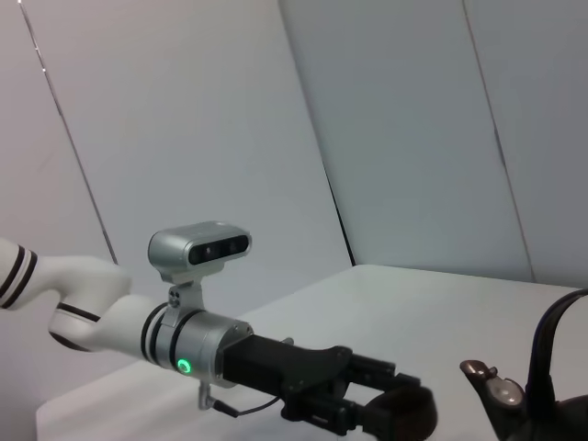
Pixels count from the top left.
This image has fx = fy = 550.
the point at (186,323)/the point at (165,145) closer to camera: The point at (186,323).
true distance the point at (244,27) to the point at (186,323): 0.639m.
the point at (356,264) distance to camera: 1.071m.
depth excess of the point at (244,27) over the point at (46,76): 0.139m.
